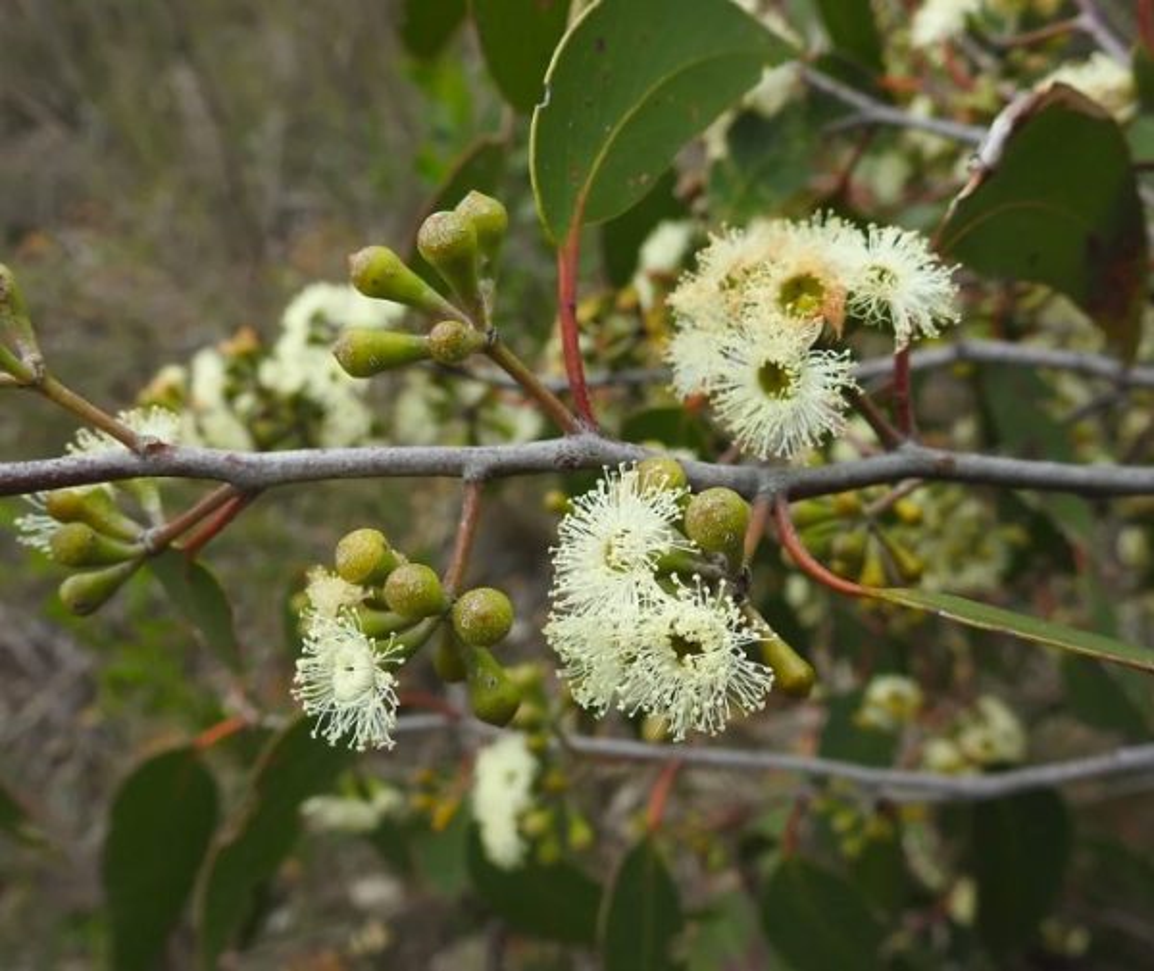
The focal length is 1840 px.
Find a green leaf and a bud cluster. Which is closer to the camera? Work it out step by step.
Green leaf: pixel (1058, 210), depth ≈ 17.4 cm
Bud cluster: pixel (389, 635), depth ≈ 14.2 cm
Compare the depths: 14.2 < 17.4
Answer: bud cluster
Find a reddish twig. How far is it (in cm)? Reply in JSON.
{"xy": [572, 322], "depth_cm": 15.1}
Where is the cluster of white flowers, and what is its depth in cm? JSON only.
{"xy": [791, 316], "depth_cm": 15.0}
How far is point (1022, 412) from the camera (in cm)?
22.0
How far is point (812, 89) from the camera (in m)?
0.23
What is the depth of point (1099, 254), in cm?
18.0
